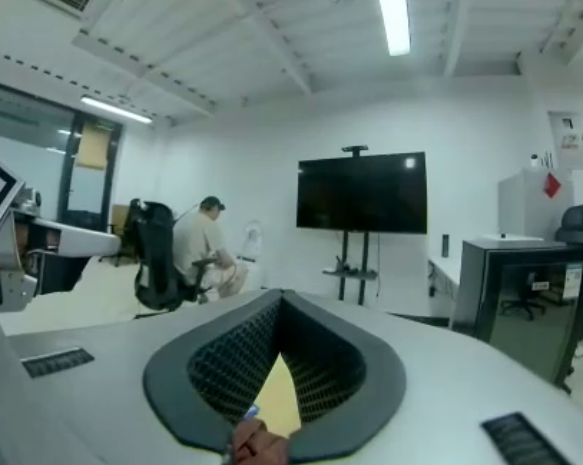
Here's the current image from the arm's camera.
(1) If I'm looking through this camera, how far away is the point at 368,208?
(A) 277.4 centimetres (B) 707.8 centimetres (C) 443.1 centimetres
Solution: (A) 277.4 centimetres
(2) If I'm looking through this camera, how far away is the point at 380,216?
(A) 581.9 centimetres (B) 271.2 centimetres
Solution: (B) 271.2 centimetres
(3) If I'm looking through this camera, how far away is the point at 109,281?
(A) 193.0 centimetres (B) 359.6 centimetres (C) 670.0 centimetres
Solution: (B) 359.6 centimetres
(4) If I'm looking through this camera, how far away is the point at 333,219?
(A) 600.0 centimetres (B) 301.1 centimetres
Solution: (B) 301.1 centimetres
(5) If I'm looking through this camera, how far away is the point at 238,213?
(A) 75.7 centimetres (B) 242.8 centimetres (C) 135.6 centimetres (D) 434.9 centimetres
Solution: (D) 434.9 centimetres
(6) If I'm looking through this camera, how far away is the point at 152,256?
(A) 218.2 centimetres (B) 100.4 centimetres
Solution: (A) 218.2 centimetres
